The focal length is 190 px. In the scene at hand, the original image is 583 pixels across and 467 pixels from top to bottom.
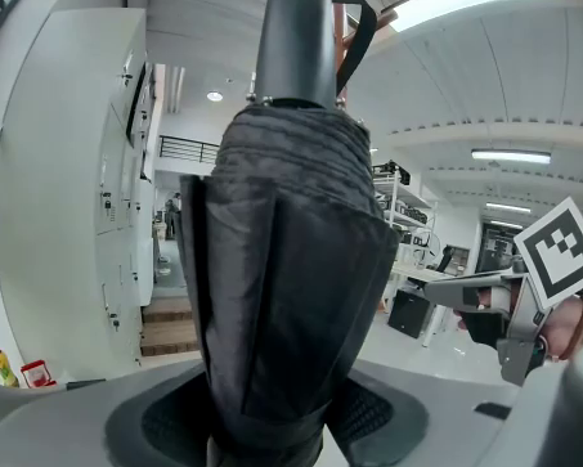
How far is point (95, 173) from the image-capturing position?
423 millimetres

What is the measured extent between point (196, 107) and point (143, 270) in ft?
21.110

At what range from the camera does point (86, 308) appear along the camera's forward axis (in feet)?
1.349

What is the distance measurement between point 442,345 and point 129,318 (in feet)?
9.681

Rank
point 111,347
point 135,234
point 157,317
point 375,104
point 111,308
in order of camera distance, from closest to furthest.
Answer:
1. point 111,347
2. point 111,308
3. point 135,234
4. point 157,317
5. point 375,104

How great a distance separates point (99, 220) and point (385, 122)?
356.1cm

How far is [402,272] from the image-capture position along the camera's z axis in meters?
2.075

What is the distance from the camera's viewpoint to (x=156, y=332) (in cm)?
115.8

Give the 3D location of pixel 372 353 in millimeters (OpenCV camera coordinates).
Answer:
(782, 1072, 1549)

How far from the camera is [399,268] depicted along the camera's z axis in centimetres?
219.6

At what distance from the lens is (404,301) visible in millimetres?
2081

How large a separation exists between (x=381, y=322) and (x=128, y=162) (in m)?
2.873

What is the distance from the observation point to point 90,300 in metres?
0.421

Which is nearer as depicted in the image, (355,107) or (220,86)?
(355,107)

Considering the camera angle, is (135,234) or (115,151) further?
(135,234)

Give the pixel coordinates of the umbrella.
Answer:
[285, 320]

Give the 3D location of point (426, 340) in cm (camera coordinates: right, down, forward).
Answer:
(149.8, 108.0, 172.1)

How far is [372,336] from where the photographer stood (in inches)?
73.32
